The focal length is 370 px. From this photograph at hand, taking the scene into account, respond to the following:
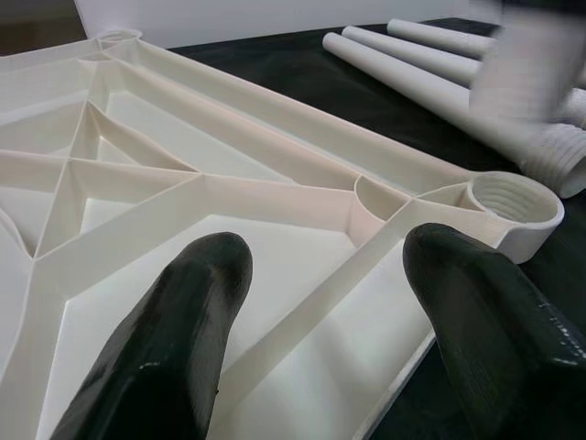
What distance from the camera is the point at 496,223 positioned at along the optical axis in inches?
7.16

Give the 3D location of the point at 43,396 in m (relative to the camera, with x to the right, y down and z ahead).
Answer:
(-0.102, 0.072, 0.148)

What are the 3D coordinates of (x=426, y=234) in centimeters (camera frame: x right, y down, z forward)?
(3.3, 0.4, 9.4)

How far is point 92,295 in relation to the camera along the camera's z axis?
0.192 metres

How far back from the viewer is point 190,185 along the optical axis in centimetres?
22.3

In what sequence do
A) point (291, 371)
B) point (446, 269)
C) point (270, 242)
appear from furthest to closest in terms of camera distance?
1. point (270, 242)
2. point (291, 371)
3. point (446, 269)

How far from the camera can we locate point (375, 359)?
157 mm

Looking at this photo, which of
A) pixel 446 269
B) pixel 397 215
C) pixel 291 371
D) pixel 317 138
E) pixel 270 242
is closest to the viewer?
pixel 446 269

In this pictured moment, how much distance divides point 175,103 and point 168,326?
34.2cm

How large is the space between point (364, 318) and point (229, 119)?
0.216 metres

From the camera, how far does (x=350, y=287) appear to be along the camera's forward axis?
0.596 feet

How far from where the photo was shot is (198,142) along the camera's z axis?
324 millimetres

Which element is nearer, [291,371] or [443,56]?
[291,371]

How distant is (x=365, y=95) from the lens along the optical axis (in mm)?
423

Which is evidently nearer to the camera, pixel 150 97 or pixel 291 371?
pixel 291 371

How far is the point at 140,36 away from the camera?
487mm

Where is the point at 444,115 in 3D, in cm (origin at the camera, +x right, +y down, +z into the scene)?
(14.2, -9.9, 35.8)

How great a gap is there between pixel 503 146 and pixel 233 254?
28.8 cm

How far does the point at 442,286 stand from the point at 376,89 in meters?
0.395

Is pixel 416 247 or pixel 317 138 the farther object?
pixel 317 138

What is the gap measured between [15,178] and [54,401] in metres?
0.176

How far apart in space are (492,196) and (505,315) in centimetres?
19.2

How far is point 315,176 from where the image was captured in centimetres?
26.1
